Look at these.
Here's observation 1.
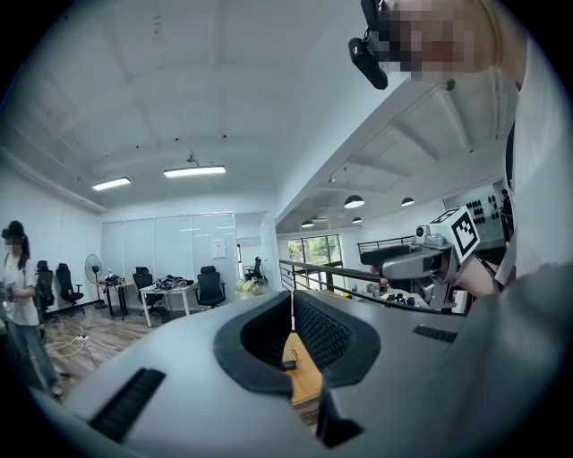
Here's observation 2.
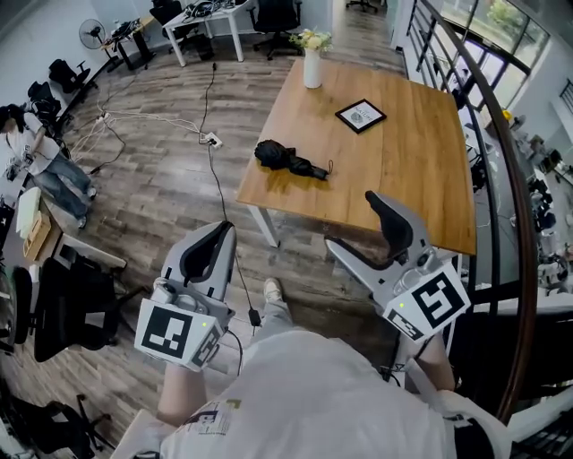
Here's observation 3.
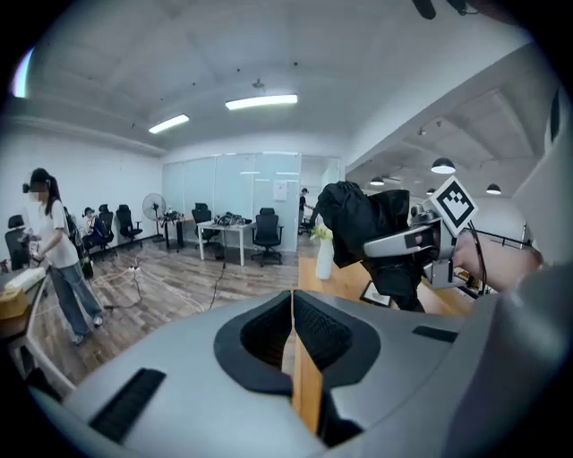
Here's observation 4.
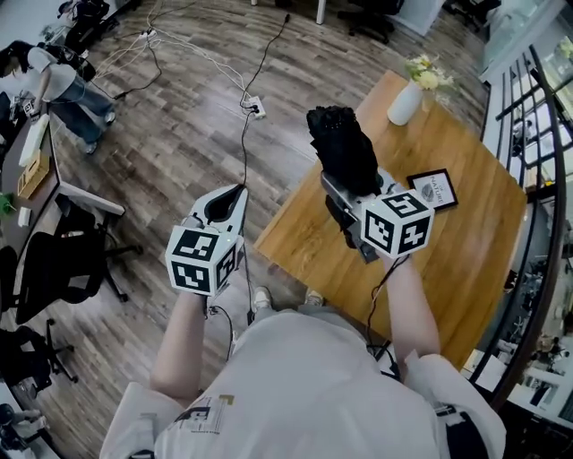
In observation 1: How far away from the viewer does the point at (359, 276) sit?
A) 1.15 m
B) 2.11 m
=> A
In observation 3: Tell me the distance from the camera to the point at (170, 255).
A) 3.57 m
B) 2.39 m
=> B
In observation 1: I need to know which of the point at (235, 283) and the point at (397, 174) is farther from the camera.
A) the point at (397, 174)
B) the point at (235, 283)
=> A
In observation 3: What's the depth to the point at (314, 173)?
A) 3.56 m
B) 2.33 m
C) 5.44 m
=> A
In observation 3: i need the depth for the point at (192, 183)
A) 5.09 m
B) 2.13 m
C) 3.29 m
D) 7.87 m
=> C
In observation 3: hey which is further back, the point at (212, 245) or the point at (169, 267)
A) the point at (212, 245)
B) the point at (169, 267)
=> A
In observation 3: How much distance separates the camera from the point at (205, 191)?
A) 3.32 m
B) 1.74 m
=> A
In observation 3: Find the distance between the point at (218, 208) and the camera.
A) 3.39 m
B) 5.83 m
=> A
